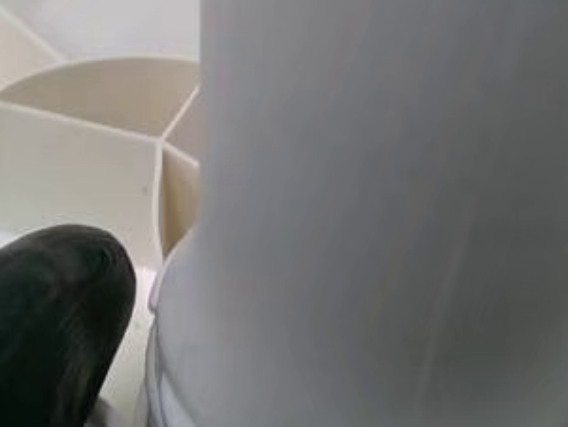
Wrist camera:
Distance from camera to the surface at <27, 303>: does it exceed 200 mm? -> nope
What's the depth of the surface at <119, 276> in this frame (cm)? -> Close to 8.7 cm.
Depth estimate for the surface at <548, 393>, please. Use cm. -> About 6.8 cm.
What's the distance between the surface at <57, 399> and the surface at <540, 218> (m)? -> Roughly 0.044 m.
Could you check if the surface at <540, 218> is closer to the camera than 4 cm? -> nope
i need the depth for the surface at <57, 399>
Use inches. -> The surface at <57, 399> sits about 2.7 in away.
